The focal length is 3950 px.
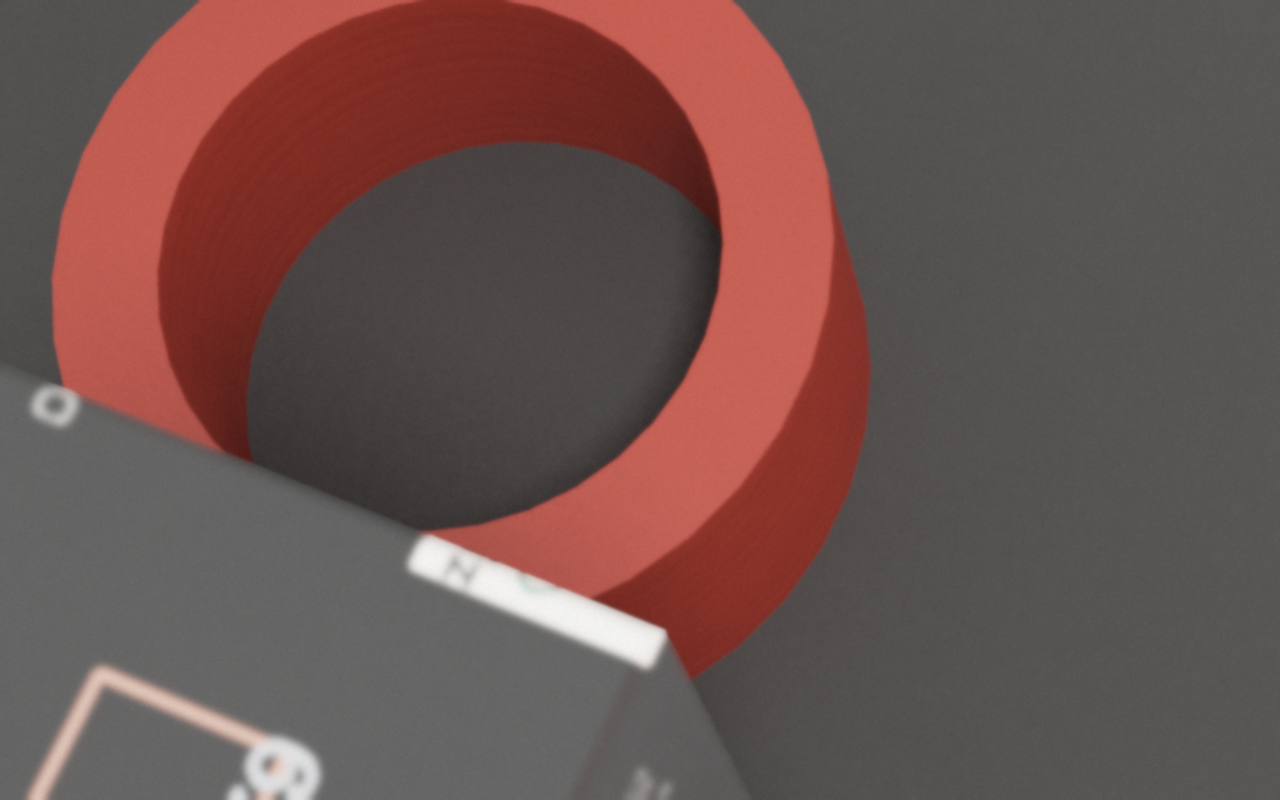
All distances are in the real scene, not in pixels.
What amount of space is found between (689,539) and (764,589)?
38mm

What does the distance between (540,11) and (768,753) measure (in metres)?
0.105

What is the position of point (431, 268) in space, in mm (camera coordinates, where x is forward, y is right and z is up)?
(572, -30, 19)

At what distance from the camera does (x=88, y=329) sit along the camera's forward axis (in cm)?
52.4

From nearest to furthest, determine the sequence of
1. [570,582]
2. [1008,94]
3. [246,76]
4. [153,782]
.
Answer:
[153,782] → [570,582] → [246,76] → [1008,94]

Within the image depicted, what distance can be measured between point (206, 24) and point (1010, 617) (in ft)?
0.447

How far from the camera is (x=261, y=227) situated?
560 millimetres

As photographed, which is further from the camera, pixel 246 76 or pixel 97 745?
pixel 246 76

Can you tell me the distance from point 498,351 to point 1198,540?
0.103 m

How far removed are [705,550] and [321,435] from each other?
0.263 ft

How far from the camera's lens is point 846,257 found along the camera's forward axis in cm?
53.3

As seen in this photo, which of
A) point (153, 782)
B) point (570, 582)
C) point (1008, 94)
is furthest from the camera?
point (1008, 94)

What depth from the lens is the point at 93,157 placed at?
1.747 feet

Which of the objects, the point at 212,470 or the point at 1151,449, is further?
the point at 1151,449

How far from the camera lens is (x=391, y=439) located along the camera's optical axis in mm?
564

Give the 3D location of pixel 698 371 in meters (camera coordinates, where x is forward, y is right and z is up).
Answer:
(0.508, 0.008, 0.004)

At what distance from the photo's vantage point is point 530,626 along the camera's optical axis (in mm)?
252

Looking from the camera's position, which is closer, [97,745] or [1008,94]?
[97,745]

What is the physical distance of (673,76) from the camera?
52.3cm

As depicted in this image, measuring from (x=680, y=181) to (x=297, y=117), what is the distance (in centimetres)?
5.6

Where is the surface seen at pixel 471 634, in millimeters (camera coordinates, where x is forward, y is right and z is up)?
(252, -11, -15)

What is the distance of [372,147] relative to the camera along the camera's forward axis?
1.863 ft

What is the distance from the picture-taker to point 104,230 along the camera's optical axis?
0.528 metres
